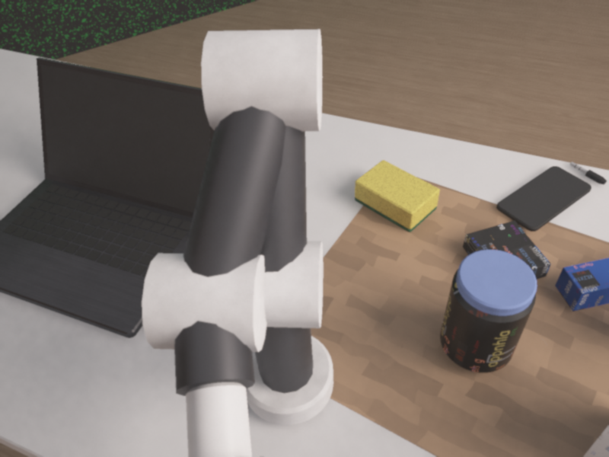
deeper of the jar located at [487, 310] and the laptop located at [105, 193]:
laptop
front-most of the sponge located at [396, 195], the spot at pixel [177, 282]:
spot at pixel [177, 282]
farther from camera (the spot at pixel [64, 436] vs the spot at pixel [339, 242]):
spot at pixel [339, 242]
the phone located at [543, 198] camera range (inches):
32.0
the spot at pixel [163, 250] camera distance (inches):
30.4
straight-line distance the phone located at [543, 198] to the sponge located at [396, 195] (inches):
8.8
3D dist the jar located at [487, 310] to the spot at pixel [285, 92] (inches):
12.0
